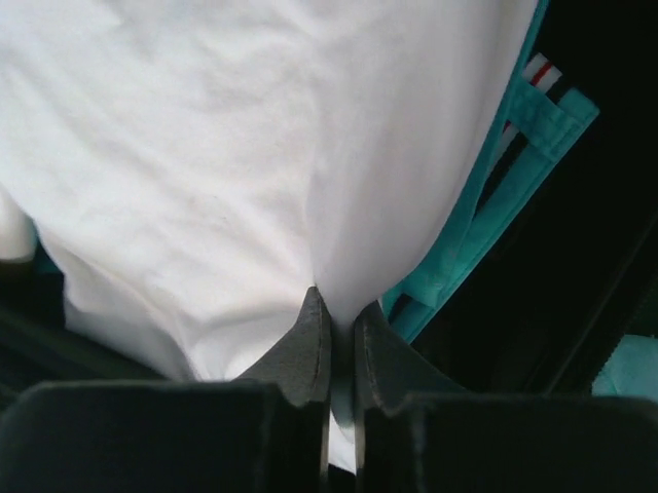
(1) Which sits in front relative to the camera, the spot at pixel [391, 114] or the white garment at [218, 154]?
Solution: the spot at pixel [391, 114]
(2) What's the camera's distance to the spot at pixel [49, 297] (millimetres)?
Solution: 269 millimetres
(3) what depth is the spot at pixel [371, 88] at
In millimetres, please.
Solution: 140 millimetres
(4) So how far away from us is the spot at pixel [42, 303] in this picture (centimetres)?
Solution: 26.4 centimetres
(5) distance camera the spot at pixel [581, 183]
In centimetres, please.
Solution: 13.6 centimetres
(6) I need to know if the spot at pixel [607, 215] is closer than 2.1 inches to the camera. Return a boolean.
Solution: false
